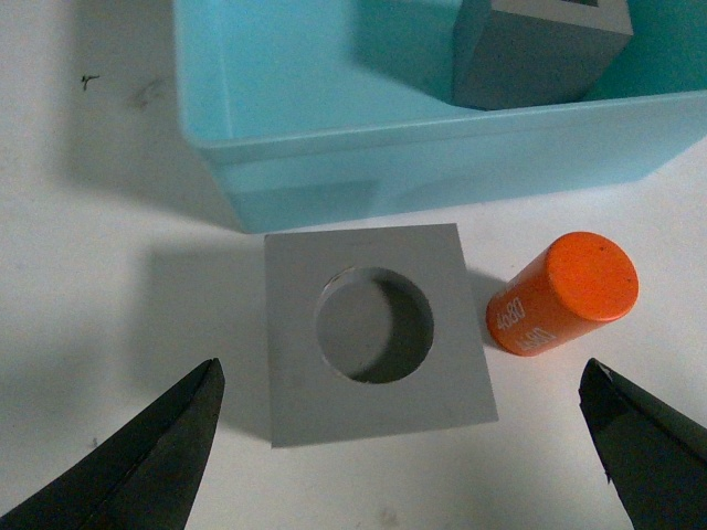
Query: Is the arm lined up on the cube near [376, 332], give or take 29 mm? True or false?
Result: false
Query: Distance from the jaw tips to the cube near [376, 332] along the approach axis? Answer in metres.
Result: 0.081 m
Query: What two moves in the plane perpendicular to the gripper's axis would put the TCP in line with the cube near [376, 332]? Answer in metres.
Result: 0.002 m right / 0.054 m down
